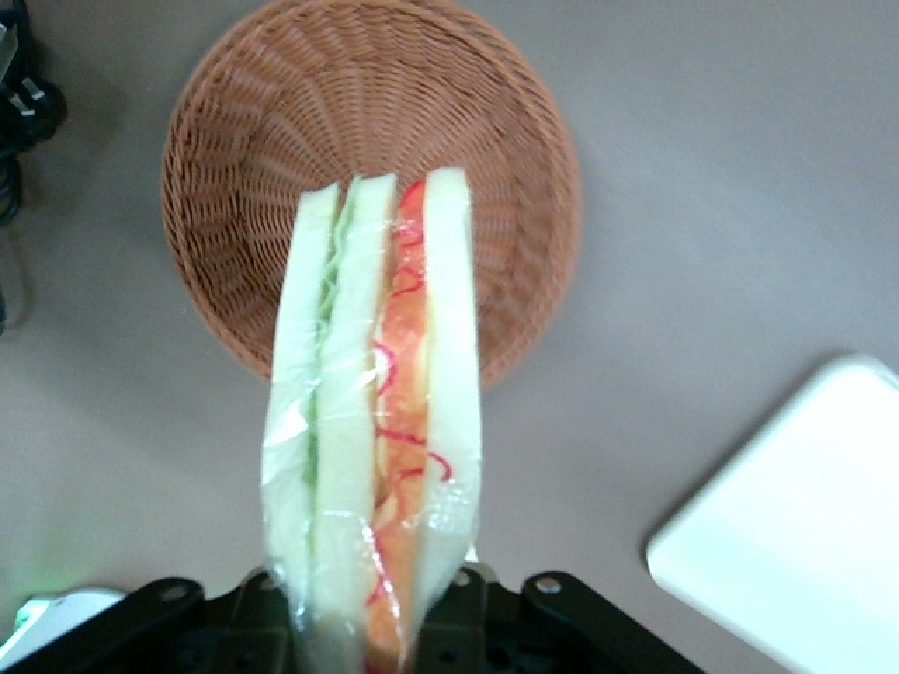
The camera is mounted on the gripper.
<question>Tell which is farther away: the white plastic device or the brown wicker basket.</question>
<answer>Of the pair the white plastic device and the brown wicker basket, the one farther out is the white plastic device.</answer>
